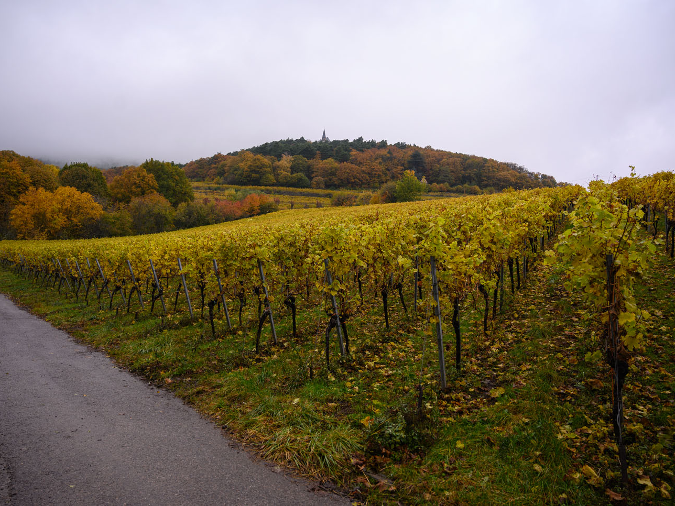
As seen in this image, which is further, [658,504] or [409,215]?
[409,215]

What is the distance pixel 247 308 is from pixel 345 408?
20.8 feet

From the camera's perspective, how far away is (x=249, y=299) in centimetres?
1119

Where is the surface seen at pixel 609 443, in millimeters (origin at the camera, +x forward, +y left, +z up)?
(3933, -3169, -2231)

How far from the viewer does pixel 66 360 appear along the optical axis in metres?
7.69

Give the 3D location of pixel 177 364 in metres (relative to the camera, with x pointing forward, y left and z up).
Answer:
(7.16, 3.59, -2.50)

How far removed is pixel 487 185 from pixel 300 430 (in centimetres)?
7318

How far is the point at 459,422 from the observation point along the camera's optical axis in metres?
4.61

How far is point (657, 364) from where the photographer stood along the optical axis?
526 cm

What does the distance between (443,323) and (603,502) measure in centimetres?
276

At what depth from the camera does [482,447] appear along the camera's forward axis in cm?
414

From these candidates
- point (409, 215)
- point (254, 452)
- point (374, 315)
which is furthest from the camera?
point (409, 215)

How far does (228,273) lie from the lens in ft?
30.0

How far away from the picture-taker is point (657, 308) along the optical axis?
7.12 metres

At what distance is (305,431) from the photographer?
4.56 metres

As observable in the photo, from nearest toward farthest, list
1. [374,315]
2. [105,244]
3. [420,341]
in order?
1. [420,341]
2. [374,315]
3. [105,244]

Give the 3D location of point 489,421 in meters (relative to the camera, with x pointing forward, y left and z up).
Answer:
(4.57, -2.09, -2.33)

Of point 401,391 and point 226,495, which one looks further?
point 401,391

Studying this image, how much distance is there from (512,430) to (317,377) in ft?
10.3

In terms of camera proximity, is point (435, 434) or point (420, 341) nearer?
point (435, 434)

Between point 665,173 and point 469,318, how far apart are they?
18.2 meters

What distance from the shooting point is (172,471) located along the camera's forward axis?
4.02 metres

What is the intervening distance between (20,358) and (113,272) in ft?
17.5
